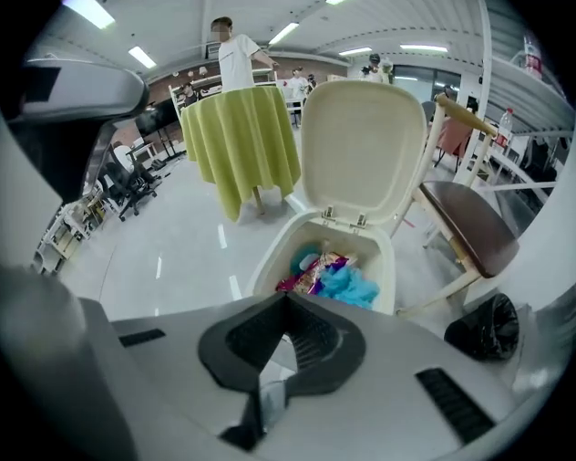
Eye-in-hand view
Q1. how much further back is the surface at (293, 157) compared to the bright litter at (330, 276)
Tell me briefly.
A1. Estimated 50.6 cm.

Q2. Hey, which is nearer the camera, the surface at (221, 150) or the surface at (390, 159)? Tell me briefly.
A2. It looks like the surface at (390, 159) is nearer.

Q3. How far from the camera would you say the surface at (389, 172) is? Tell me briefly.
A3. Estimated at 18.6 cm.

